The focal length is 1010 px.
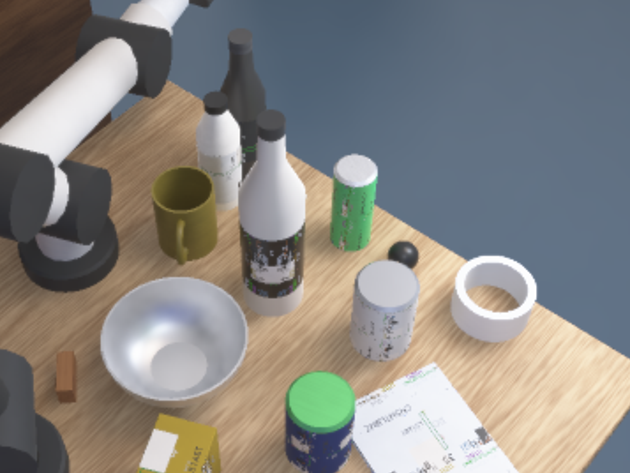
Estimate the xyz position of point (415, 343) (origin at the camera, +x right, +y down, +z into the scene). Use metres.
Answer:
(0.121, 0.129, 1.232)

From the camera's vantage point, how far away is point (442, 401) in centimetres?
117.1

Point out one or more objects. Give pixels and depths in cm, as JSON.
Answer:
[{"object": "bottle", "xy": [272, 225], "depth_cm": 111.3}, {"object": "can", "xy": [383, 309], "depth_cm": 113.0}]

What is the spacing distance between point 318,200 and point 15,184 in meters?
0.49

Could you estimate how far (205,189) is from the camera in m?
1.29

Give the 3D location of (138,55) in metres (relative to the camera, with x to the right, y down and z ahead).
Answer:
(-0.237, -0.243, 1.347)

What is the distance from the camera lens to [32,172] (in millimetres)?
1021

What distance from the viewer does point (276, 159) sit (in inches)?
42.00

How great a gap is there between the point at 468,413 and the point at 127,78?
608 millimetres

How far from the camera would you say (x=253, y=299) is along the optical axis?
1.24 meters

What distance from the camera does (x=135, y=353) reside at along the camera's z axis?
1.20 meters

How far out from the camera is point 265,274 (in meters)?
1.18

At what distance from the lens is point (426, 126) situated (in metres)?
2.37

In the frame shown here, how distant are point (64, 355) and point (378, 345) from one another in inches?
14.53
